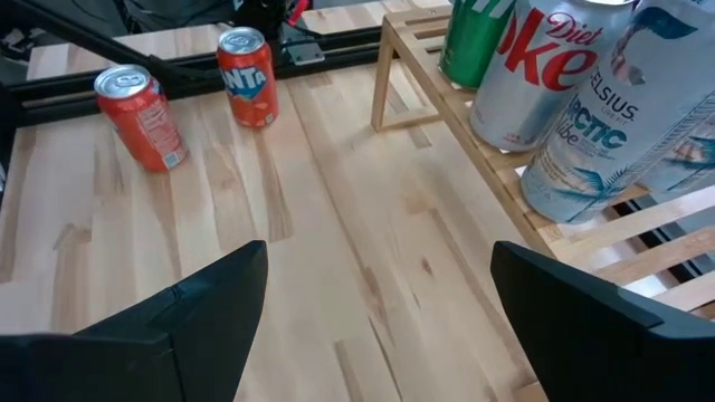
Suppose you skip the orange can at pixel (x=244, y=57) except when it is farther from the camera than the silver cola can at pixel (x=560, y=34). Do you skip the orange can at pixel (x=244, y=57)?
No
If this photo were rotated 180 degrees, would the orange can at pixel (x=244, y=57) end up left of centre?
No
First claim: the orange can at pixel (x=244, y=57) is nearer the camera than the silver cola can at pixel (x=560, y=34). Second claim: the silver cola can at pixel (x=560, y=34) is nearer the camera than the orange can at pixel (x=244, y=57). Which is true, the second claim or the first claim?
The second claim
If this photo were flipped vertically, which side would the silver cola can at pixel (x=560, y=34) be on, left or right?
Right
Cutting the print down the middle and keeping only the right piece, would you still have most of the orange can at pixel (x=244, y=57)?
No
